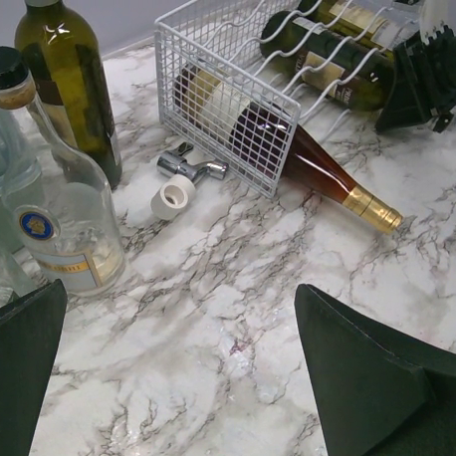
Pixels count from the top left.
How much do the fingers need to go left or right to get in line with the olive-green wine bottle located at 56,40 (cm)? -> 11.4 cm left.
find the forward offset of the olive-green wine bottle located at 56,40 from the fingertips along the gripper's pointing direction
(in cm) -> 26.5 cm.
Give the straight-line distance between the gold cap located at 360,201 and the tool tip. (in cm) -> 35.8 cm.
Along the tool's pointing axis, how far past the tip is the black cap located at 0,67 (cm)? -> 14.0 cm.
Where is the black cap located at 0,67 left-right relative to the gripper fingers, and how far (cm)? -> 10.7 cm left.
